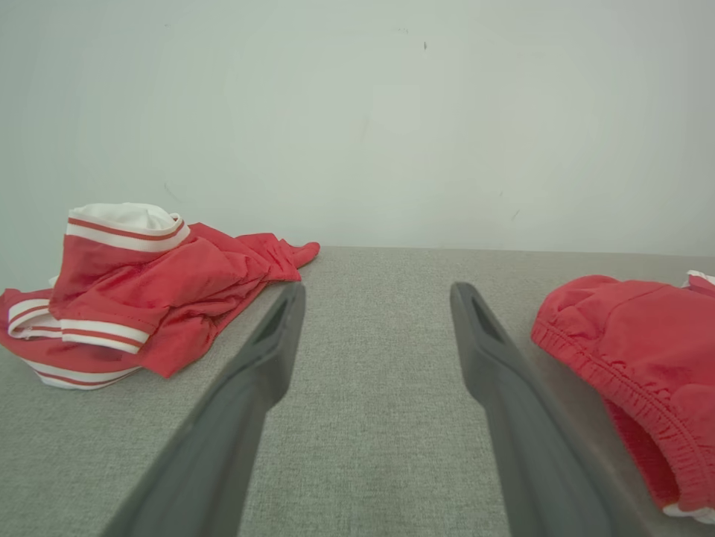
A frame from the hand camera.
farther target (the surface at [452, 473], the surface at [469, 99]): the surface at [469, 99]
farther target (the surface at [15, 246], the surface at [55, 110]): the surface at [15, 246]
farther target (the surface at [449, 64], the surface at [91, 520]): the surface at [449, 64]
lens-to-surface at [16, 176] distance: 60.6 centimetres
